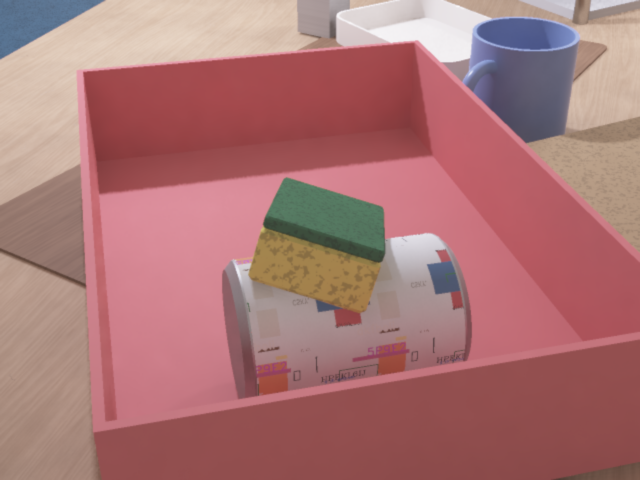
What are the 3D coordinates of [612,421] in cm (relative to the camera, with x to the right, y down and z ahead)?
(13.0, 8.1, 39.4)

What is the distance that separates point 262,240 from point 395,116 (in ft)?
1.14

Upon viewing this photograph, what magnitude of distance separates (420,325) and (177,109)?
13.00 inches

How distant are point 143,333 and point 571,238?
24.1 cm

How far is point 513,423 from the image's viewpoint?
37.8 cm

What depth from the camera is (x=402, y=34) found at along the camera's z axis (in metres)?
0.92

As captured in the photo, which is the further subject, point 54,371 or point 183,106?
point 183,106

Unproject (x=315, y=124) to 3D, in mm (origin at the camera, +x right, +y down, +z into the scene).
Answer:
(-4, -92, 703)

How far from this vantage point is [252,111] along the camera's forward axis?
2.244 ft

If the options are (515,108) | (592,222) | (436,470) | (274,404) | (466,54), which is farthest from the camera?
(466,54)

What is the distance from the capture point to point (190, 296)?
523mm

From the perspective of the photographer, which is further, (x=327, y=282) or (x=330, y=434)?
(x=327, y=282)

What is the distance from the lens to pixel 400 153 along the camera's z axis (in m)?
0.69

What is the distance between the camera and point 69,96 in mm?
797

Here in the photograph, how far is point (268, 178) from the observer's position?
2.132 ft

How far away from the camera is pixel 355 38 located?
0.88 meters

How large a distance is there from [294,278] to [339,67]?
1.056 feet
